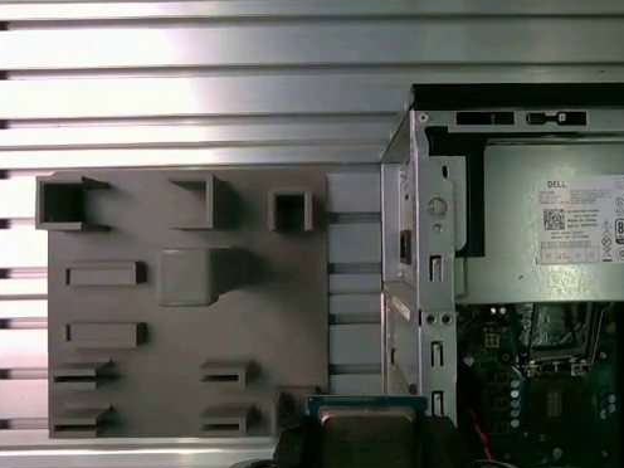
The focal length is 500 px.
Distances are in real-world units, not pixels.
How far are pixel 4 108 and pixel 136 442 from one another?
0.287m

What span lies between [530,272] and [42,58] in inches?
15.83

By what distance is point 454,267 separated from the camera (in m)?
0.231

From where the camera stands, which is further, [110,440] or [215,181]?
[110,440]

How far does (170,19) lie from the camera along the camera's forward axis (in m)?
0.407

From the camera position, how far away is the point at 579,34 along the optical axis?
388 mm

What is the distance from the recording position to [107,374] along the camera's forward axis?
39.4 cm

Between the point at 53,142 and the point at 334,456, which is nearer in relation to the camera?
the point at 334,456

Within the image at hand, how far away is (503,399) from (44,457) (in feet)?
1.188

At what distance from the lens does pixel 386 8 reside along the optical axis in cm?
39.7

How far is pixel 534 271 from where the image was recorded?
0.231 metres

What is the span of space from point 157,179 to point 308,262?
5.31 inches

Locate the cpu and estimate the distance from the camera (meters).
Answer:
(365, 459), 0.145 meters

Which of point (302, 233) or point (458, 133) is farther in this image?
point (302, 233)

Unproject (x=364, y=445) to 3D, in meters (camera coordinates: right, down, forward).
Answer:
(0.016, 0.063, 0.145)

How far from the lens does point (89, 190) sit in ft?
1.312

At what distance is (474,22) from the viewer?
393mm

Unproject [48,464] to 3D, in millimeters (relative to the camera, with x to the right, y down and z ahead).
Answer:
(-209, 183, 402)
